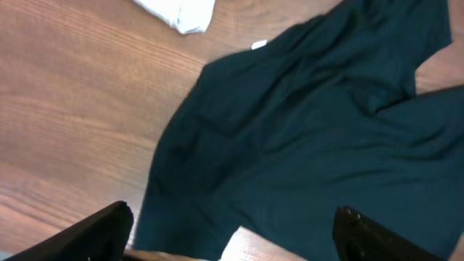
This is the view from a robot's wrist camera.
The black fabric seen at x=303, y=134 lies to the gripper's right.
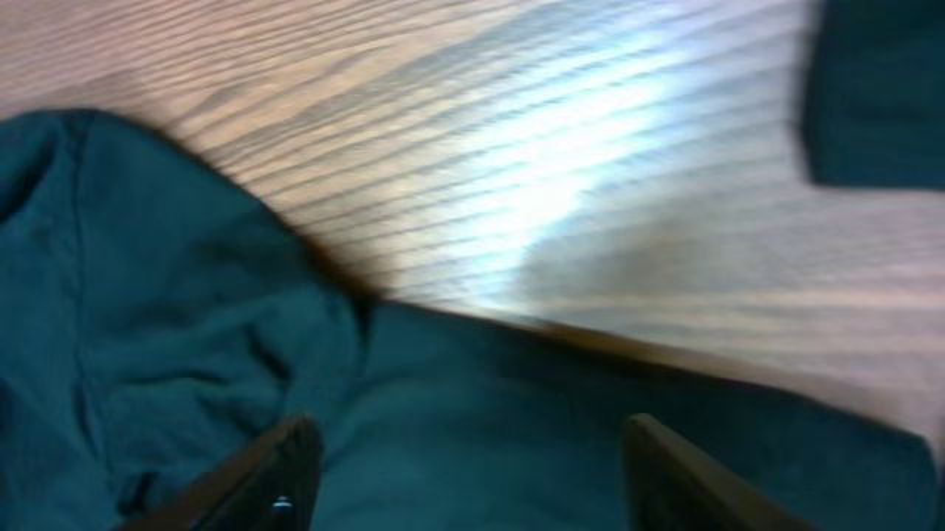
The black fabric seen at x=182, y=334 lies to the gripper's left.
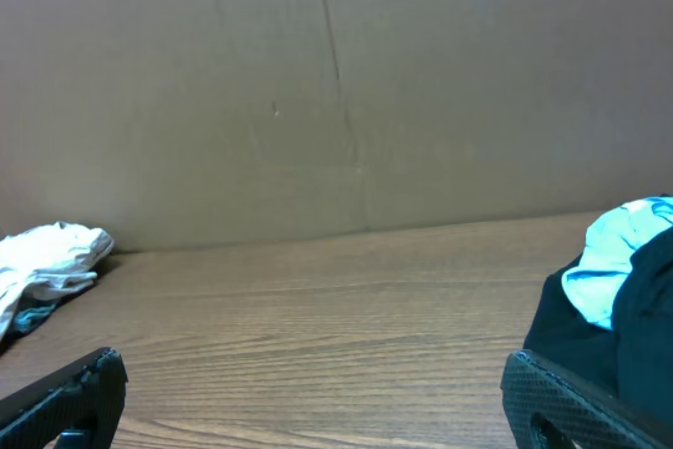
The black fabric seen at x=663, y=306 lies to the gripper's right.
